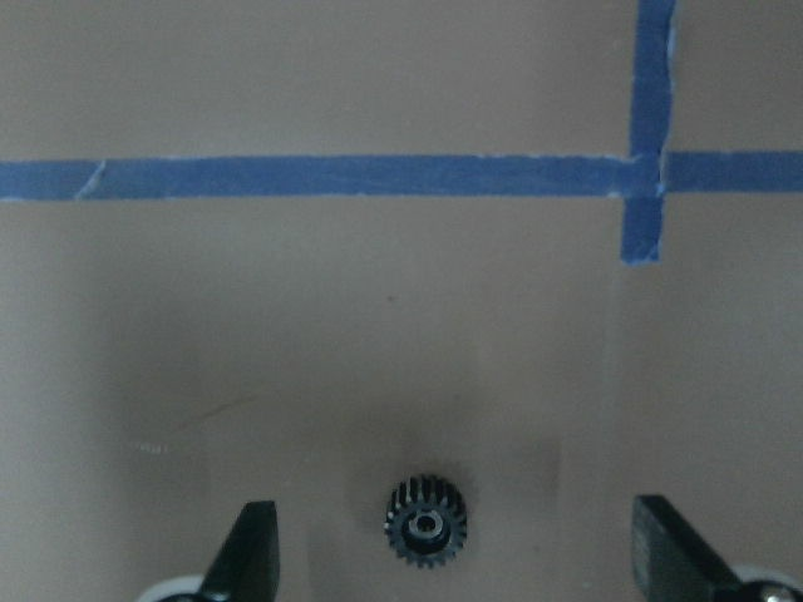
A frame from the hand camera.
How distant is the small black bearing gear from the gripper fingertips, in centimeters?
0.8
